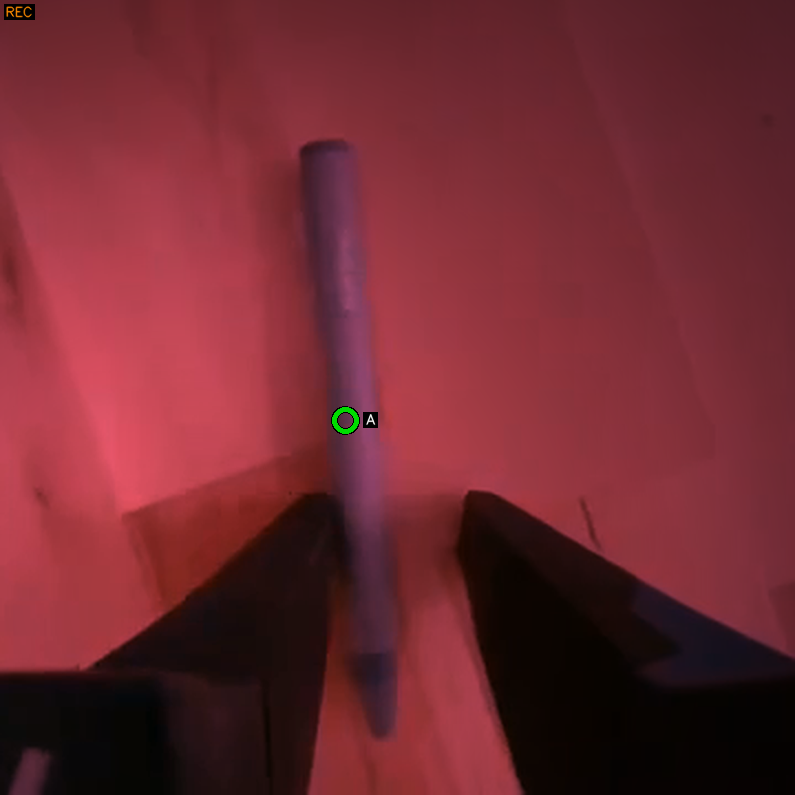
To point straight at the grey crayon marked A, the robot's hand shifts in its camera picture up.
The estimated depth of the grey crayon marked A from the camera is 11 centimetres.
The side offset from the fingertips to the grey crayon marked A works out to 1 centimetre to the left.
